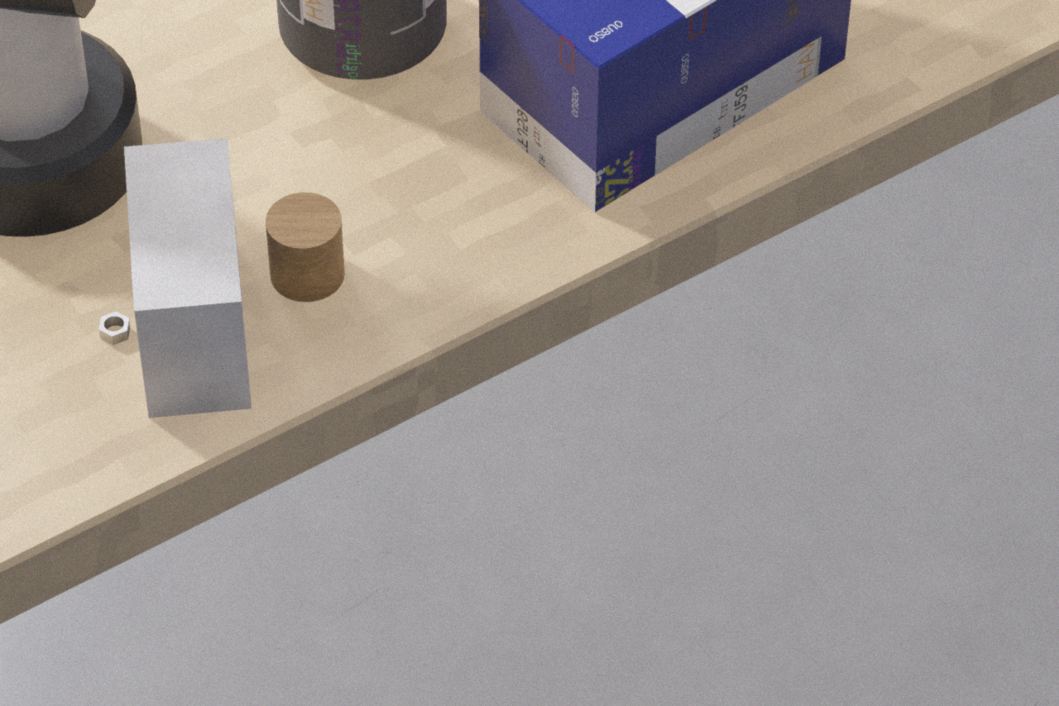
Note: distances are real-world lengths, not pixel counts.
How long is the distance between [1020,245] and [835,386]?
0.180 m

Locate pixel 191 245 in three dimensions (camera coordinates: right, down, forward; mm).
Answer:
(-111, -35, 1086)

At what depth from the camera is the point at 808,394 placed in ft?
7.013

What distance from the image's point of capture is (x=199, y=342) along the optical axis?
42.68 inches

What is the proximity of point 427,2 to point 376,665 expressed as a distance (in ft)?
2.854

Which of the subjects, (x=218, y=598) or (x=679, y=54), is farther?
(x=218, y=598)

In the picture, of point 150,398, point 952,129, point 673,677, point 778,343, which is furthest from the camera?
point 778,343

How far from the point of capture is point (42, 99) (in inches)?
44.60

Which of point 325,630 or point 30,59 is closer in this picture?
point 30,59

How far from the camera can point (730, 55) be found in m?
1.165

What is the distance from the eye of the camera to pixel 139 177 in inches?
43.54

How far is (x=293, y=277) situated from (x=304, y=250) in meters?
0.015

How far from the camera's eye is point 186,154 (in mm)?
1113

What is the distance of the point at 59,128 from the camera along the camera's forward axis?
1.147m

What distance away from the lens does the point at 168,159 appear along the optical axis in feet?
3.646

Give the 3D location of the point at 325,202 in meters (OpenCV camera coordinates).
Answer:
(-0.070, -0.052, 1.136)

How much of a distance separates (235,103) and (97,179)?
75 mm
